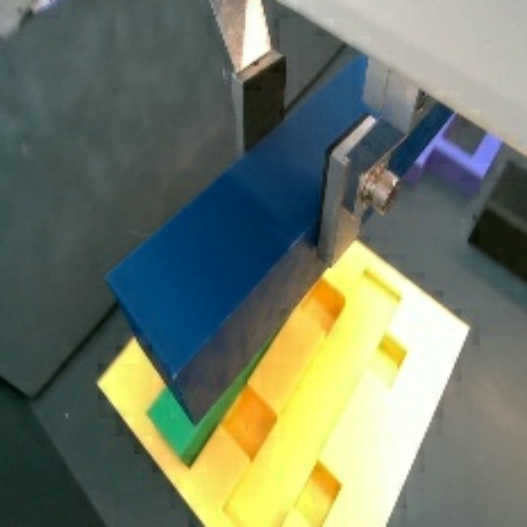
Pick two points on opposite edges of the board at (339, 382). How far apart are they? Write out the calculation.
Actual size ~ 24.9 cm
Edge pixels: (184, 501), (440, 305)
Apparent size = sqrt((440 - 184)**2 + (501 - 305)**2) = 322 px
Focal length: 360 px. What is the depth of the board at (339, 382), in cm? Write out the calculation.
Distance from the camera = focal length * actual size / apparent size = 360 * 24.9 / 322 = 27.8 cm
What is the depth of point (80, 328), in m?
0.364
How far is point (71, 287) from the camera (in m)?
0.357
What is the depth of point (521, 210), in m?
0.417
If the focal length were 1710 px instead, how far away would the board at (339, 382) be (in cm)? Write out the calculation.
Distance from the camera = focal length * actual size / apparent size = 1710 * 24.9 / 322 = 132.2 cm
